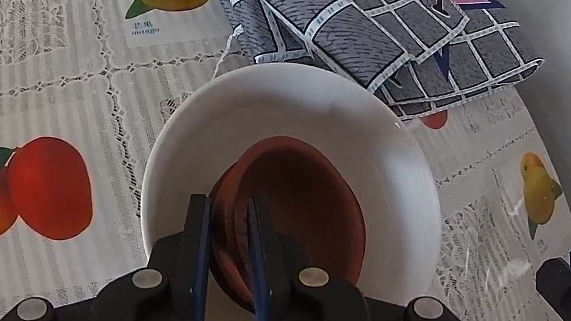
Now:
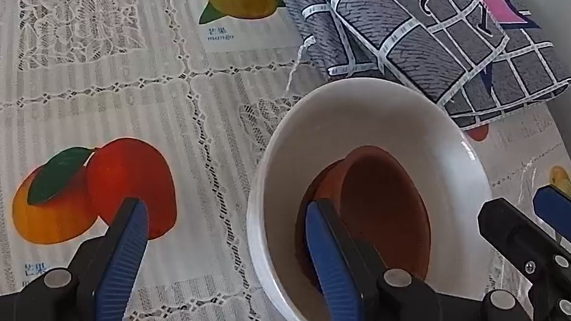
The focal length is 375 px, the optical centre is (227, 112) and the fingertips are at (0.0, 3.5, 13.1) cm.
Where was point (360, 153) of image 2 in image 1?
[271, 143]
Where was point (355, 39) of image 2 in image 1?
[283, 25]
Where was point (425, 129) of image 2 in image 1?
[352, 116]
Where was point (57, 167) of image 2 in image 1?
out of view
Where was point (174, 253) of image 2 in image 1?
[90, 252]
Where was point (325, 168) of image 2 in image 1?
[236, 161]
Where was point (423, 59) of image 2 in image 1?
[352, 41]
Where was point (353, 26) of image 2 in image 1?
[278, 10]
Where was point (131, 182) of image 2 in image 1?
[48, 181]
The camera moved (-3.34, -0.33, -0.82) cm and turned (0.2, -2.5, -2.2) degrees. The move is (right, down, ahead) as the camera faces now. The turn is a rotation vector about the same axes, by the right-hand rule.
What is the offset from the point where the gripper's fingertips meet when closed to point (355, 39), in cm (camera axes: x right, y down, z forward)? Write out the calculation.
In image 1: (283, 25)
Lens distortion: too large to triangulate
Depth ≈ 21.7 cm
Right of the camera ≈ 7.8 cm
Down from the camera ≈ -4.4 cm
From the fingertips = (right, down, depth) - fingertips = (7.8, -4.4, 21.7) - (0.0, 3.5, 13.1) = (7.8, -7.9, 8.6) cm
Between the fingers? no
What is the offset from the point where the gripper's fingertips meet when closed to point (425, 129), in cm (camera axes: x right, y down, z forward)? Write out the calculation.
In image 1: (352, 116)
Lens distortion: too large to triangulate
Depth ≈ 16.5 cm
Right of the camera ≈ 9.7 cm
Down from the camera ≈ 0.9 cm
From the fingertips = (right, down, depth) - fingertips = (9.7, 0.9, 16.5) - (0.0, 3.5, 13.1) = (9.7, -2.6, 3.4) cm
Between the fingers? no
